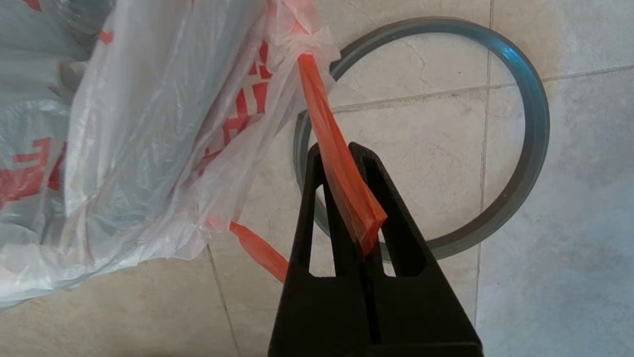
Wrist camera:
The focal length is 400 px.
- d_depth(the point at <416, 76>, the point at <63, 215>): 27.1 cm
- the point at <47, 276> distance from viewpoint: 10.1 cm
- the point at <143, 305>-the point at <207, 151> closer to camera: the point at <207, 151>
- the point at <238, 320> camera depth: 47.3 cm
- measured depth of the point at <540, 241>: 46.9 cm
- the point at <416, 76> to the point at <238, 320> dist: 34.0 cm
